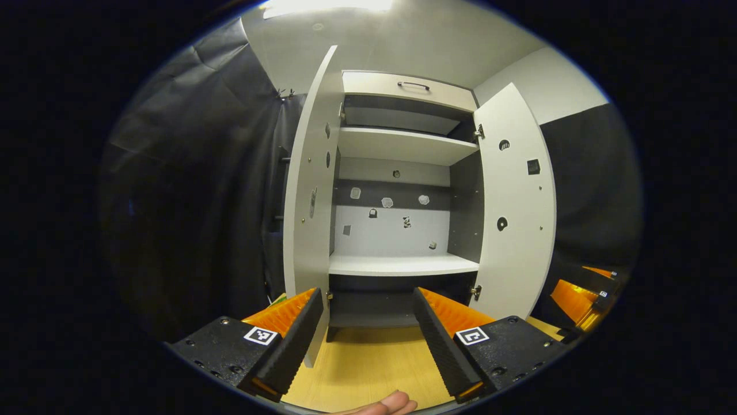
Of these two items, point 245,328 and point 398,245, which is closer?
point 245,328

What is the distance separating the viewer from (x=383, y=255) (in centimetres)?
75.5

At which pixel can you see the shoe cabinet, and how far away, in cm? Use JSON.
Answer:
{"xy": [403, 173], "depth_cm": 75.6}

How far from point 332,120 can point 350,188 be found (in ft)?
1.333

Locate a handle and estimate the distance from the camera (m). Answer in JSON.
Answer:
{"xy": [413, 85], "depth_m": 0.482}

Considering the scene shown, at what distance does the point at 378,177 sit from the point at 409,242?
33.9 centimetres

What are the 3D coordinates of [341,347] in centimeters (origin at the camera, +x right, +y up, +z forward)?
(-9.0, -52.3, 45.1)

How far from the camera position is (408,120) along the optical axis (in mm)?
644

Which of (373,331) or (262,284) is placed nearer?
(373,331)

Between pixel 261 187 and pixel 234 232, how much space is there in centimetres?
31.7

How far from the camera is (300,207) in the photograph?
225mm

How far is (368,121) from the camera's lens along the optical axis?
0.677 metres

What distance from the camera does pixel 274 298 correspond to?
2.744 feet

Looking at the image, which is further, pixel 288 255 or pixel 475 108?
pixel 475 108

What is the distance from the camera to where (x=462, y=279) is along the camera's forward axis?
0.567m

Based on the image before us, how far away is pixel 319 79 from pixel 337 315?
720 mm

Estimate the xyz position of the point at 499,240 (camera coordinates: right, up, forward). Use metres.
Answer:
(0.353, -0.091, 0.398)

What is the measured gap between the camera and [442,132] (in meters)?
0.727

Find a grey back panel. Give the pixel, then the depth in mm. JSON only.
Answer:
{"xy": [405, 197], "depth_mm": 759}

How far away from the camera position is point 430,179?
760 millimetres
